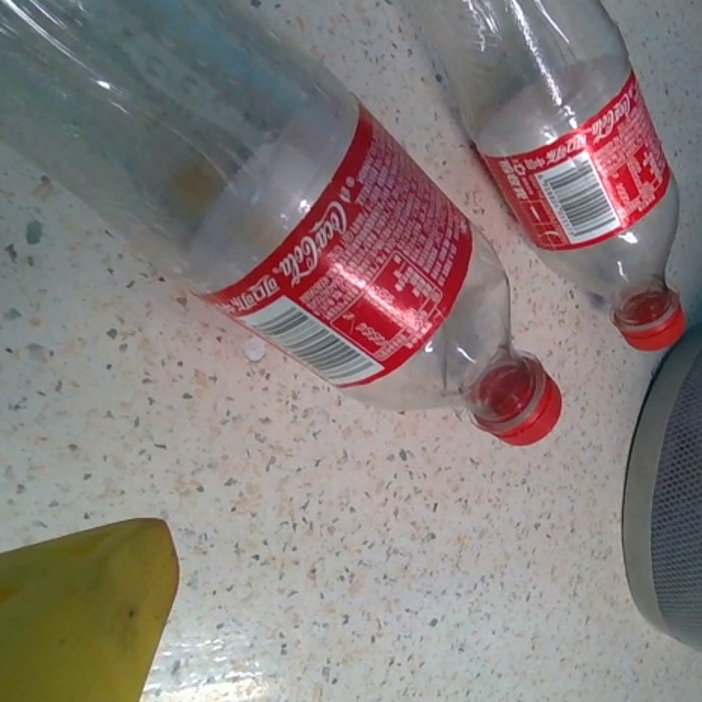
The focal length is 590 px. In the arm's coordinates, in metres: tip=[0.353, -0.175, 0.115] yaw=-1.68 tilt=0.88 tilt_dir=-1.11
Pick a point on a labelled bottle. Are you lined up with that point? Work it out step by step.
Labelled bottle: at (207, 139)
Where the gripper would land if lowered vertically: (188, 447)
Error right in the picture ≈ -0.014 m, ignoring height (the point only appears right of the landing spot because of the viewpoint)
Error up in the picture ≈ 0.073 m
Picture right, in the arm's axes = (cos(yaw), sin(yaw)) = (cos(-1.68), sin(-1.68)) = (-0.109, -0.994)
Picture up, in the arm's axes = (-sin(yaw), cos(yaw)) = (0.994, -0.109)
Move = error right × picture right + error up × picture up = -0.014 × (-0.109, -0.994) + 0.073 × (0.994, -0.109) = (0.074, 0.006) m
New position = tip + move = (0.353, -0.175) + (0.074, 0.006) = (0.427, -0.169) m
Distance to move = √(0.074² + 0.006²) = 0.074 m
Lined up (within 0.02 m)? 0.074 ≥ 0.02, so no
